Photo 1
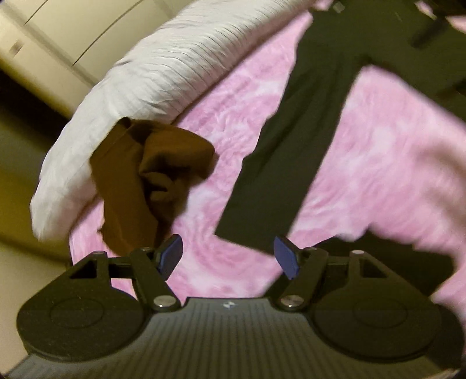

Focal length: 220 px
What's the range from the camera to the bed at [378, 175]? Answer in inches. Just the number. 10.0
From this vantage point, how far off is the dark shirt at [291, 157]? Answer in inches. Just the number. 12.5
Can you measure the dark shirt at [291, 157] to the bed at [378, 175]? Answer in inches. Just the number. 5.3
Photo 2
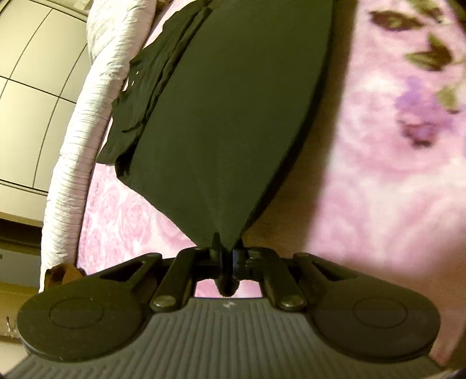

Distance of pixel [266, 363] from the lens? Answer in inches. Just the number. 1.6
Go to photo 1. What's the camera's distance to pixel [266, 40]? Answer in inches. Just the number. 18.3
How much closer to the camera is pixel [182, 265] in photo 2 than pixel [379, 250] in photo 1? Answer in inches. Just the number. 5.0
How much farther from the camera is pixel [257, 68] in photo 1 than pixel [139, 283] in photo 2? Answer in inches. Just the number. 14.5
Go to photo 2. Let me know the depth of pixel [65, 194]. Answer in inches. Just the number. 20.7
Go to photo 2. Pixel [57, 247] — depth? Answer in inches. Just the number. 20.9
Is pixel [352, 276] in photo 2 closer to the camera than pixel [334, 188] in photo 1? yes
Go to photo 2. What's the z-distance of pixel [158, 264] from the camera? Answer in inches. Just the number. 3.6
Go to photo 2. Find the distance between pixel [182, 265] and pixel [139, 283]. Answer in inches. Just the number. 0.9
